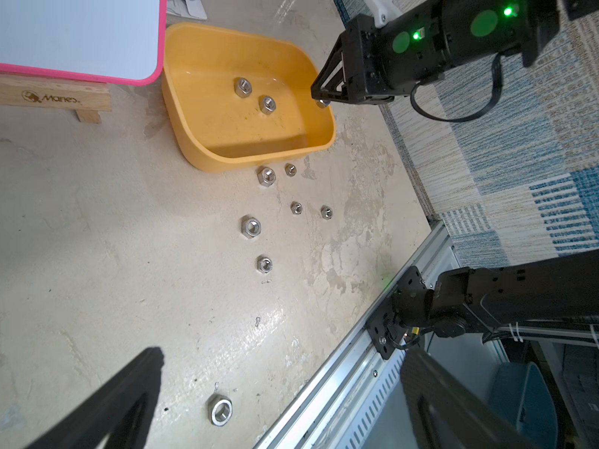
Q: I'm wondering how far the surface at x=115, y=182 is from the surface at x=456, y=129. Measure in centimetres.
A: 66.4
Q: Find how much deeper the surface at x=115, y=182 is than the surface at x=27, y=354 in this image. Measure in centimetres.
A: 6.0
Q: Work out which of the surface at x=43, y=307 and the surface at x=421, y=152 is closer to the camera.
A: surface at x=43, y=307
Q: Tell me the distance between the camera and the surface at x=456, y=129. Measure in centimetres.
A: 58.7
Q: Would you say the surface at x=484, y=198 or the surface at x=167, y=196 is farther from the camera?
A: surface at x=484, y=198
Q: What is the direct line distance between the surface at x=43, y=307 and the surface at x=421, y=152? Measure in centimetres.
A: 73.8
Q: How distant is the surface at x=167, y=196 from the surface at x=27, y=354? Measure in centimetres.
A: 17.4
